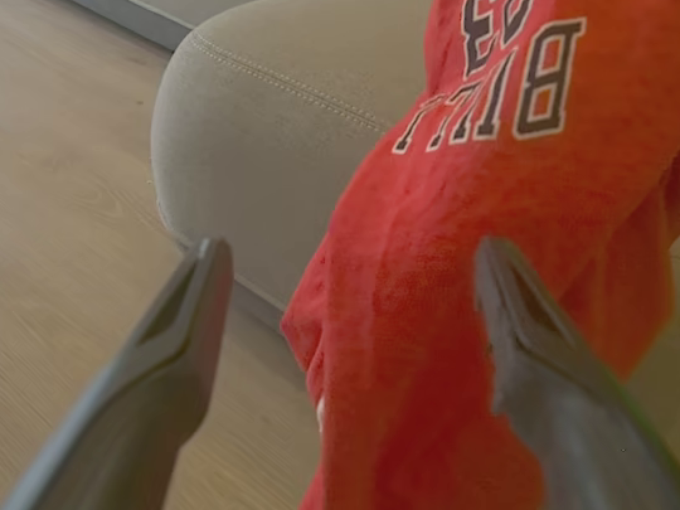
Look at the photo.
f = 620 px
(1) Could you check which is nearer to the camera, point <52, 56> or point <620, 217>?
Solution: point <620, 217>
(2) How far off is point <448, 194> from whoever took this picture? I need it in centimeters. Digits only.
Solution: 14.0
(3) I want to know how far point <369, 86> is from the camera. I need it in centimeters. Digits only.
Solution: 50.0
